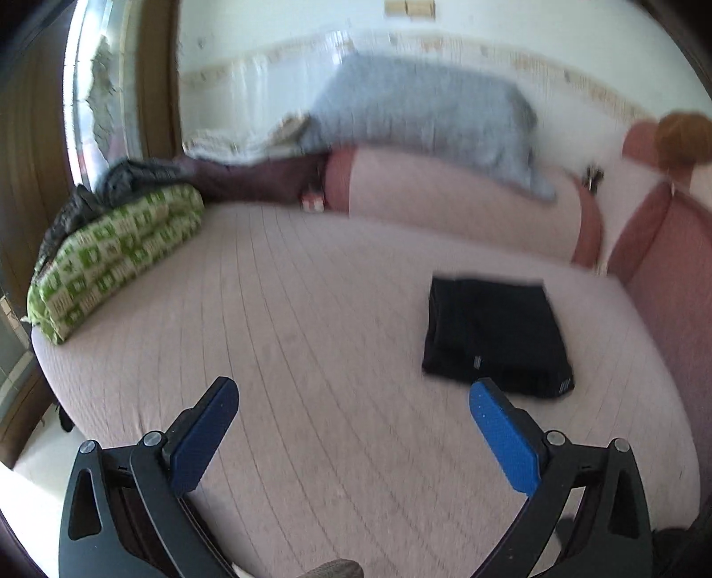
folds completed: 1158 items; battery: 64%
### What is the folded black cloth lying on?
A pale pink bed or mattress

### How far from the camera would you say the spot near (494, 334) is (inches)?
12.1 in, roughly.

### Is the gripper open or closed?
It is open

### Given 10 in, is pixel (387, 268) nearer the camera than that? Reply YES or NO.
NO

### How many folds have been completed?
1158 items

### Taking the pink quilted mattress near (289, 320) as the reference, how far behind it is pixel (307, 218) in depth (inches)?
Estimated 12.5 in.

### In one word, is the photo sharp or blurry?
Blurry

